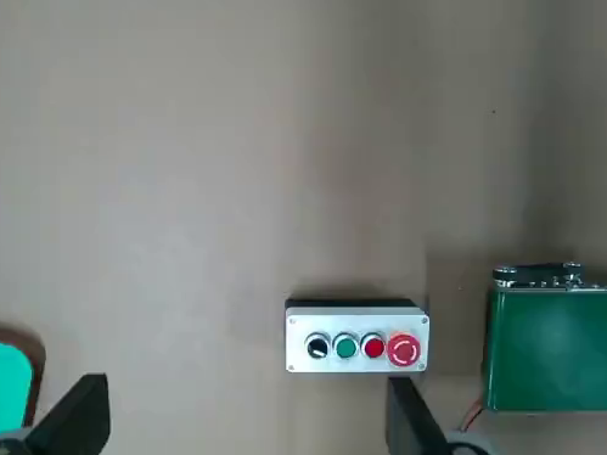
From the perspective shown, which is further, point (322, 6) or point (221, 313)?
point (221, 313)

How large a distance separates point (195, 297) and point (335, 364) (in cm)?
19.9

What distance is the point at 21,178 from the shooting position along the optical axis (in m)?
0.574

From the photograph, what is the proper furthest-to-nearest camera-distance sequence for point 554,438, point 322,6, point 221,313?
1. point 554,438
2. point 221,313
3. point 322,6

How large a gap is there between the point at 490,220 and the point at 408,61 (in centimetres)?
22.9

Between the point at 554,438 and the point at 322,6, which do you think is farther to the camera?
the point at 554,438

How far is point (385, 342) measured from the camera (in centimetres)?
56.3

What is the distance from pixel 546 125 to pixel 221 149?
410 mm

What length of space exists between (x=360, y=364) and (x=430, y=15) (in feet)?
1.408

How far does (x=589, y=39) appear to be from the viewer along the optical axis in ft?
1.968

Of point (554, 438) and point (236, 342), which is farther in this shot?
point (554, 438)

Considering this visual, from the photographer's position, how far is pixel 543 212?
2.059 feet

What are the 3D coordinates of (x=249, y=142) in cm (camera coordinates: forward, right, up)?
(58.8, -6.7, 10.5)

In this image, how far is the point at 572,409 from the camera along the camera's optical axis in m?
0.600

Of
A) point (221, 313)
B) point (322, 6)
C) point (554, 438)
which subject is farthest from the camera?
point (554, 438)

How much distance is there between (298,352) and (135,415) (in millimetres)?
258

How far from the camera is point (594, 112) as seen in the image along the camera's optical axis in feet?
2.013

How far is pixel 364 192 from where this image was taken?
608 millimetres

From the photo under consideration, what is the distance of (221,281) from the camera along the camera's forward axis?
612mm

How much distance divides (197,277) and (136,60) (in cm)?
28.1

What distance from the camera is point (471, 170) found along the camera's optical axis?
0.613 m

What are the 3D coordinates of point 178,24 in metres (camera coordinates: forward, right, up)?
(0.562, -0.152, 0.245)

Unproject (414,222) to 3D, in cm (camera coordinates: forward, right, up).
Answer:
(61.7, 14.1, 0.7)
